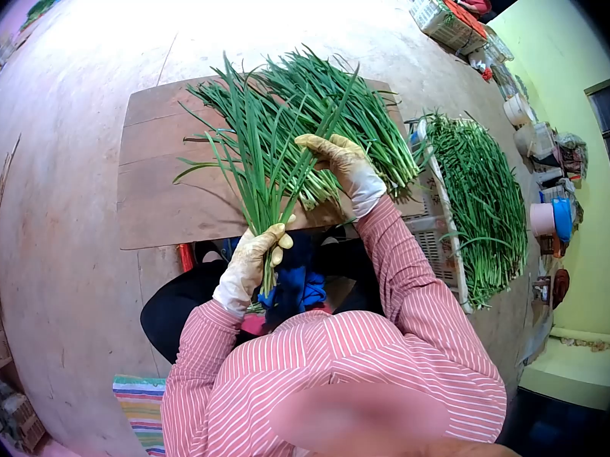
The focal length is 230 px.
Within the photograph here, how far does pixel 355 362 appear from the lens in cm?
21.5

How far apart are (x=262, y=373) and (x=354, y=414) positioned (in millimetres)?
111

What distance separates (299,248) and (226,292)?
0.410 m

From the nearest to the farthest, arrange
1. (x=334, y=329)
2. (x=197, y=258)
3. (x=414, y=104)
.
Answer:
(x=334, y=329) < (x=197, y=258) < (x=414, y=104)

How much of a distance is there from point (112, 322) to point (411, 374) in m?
1.075

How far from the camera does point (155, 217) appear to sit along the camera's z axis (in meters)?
0.424

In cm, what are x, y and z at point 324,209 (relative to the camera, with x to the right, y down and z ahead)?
(4.4, -4.4, 52.3)

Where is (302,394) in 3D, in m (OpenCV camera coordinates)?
(0.000, 0.164, 0.189)

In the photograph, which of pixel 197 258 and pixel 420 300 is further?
pixel 197 258

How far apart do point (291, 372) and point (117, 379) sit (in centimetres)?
101.1

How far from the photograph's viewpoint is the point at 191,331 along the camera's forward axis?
32.0 cm

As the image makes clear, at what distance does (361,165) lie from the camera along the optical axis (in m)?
0.335

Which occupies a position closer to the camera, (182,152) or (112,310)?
(182,152)

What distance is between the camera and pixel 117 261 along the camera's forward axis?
2.315ft

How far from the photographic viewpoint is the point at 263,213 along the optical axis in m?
0.370

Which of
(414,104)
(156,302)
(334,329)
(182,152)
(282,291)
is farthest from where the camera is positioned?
(414,104)

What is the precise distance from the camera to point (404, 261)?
0.338 metres

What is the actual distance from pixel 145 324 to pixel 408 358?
418 mm

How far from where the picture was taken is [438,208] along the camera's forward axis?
66.6cm

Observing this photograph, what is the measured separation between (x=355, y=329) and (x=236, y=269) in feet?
0.635

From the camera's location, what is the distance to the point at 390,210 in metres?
0.341

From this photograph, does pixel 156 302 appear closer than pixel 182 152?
Yes

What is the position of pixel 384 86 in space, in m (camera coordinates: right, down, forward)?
(0.260, -0.457, 0.621)
